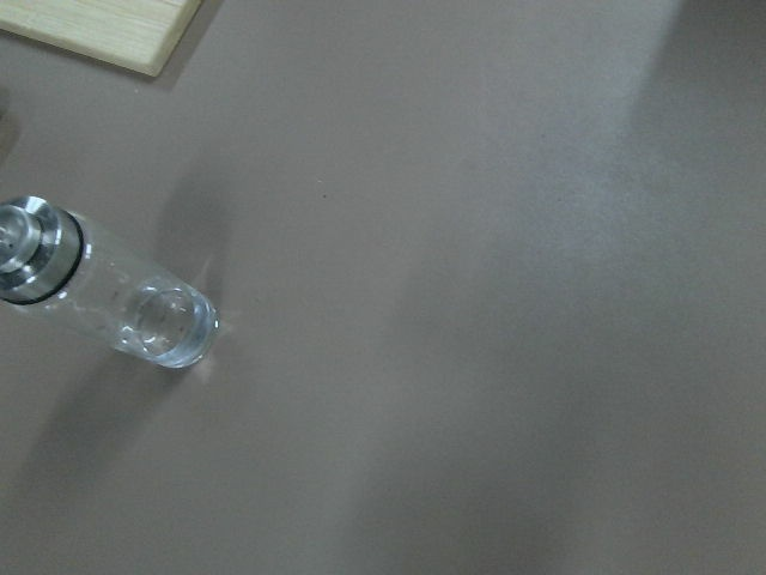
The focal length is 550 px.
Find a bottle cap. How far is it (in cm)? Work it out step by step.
Position in the image: (41, 238)
Opposite edges: (41, 199), (41, 300)
Apparent span = 300 − 199 = 101 px
Physical span ≈ 4.9 cm
Distance = focal length × physical span / apparent span = 550 × 4.9 / 101 = 26.7 cm
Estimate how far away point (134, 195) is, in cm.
46.2
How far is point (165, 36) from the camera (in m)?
0.485
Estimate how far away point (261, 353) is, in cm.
40.7
